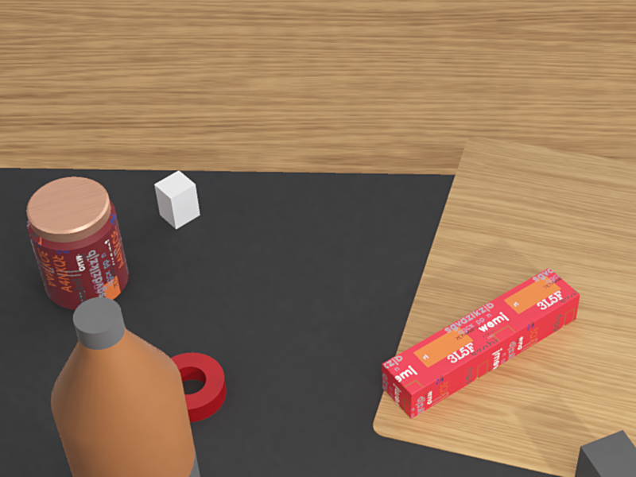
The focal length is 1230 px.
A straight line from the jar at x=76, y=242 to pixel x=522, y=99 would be 170 centimeters long.
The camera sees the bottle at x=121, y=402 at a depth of 79 centimeters.
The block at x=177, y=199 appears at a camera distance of 124 centimeters.
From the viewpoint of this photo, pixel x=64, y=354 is 115 centimeters away.
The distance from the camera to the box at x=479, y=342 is 110 centimeters.
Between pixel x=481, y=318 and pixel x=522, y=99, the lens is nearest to pixel x=481, y=318.
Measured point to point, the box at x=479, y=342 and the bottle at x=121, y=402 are 41 centimeters apart.
